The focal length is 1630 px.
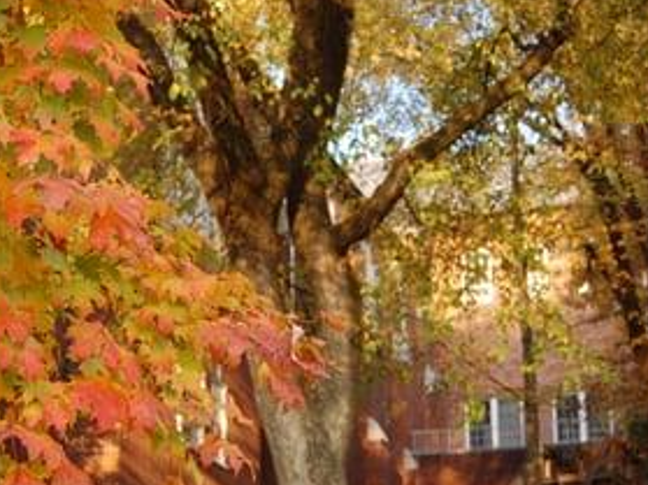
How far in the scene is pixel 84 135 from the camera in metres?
4.73

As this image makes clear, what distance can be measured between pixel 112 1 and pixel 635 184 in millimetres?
22344

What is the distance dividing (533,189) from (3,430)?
22281 mm

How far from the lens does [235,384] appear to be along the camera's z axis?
80.9 feet

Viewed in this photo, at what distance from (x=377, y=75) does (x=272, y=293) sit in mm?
7794

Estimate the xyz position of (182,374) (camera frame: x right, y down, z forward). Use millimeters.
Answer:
(-427, 399, 4889)

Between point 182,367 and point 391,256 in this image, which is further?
point 391,256

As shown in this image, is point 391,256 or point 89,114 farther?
point 391,256

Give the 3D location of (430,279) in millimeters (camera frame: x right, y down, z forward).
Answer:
(1423, 496, 21735)

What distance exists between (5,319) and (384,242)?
17547 mm

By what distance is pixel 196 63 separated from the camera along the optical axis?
664 inches

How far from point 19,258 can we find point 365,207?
13885 millimetres

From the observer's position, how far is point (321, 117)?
17671 mm

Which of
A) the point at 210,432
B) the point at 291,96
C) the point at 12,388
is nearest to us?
the point at 12,388

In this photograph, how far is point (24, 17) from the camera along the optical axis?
15.4 ft

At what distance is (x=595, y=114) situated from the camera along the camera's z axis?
69.3 ft

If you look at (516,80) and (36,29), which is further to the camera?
(516,80)

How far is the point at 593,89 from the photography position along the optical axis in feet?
64.1

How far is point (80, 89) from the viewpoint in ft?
15.1

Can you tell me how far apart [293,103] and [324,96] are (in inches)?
14.7

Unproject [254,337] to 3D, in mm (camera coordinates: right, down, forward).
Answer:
(-213, 291, 4977)

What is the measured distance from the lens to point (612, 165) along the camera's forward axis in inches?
945

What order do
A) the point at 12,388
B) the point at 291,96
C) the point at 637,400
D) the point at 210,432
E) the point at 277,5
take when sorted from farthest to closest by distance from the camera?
the point at 637,400 > the point at 277,5 > the point at 291,96 > the point at 210,432 > the point at 12,388
